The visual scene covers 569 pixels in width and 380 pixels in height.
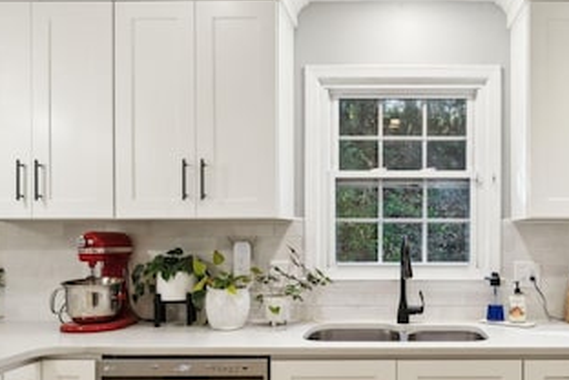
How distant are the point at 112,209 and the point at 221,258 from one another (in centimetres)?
50

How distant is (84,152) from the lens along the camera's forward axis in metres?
2.76

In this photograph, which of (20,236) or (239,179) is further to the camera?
(20,236)

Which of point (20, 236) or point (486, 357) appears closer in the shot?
point (486, 357)

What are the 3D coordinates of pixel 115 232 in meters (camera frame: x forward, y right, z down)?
(2.90, -0.75, 0.21)

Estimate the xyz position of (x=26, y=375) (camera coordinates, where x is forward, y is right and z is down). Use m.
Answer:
(2.26, -0.90, 0.66)

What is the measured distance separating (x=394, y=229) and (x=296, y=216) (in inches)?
19.8

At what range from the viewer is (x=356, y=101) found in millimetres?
3077

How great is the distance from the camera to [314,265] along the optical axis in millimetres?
2920

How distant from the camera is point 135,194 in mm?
2710

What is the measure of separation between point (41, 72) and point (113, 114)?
352 mm

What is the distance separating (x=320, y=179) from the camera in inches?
118

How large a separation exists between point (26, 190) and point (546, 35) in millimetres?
2317

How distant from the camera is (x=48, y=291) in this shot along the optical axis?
3.11m

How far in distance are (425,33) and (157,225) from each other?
1.59 meters

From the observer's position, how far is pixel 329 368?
85.0 inches

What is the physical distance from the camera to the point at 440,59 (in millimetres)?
2899

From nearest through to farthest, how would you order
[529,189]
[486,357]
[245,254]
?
[486,357], [529,189], [245,254]

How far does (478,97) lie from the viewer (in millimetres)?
2893

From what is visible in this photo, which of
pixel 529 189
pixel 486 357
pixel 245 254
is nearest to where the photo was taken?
pixel 486 357

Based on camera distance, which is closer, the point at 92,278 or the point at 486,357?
the point at 486,357

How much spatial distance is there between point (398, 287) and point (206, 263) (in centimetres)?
92

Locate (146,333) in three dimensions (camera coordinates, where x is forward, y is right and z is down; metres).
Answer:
(2.55, -0.55, 0.59)
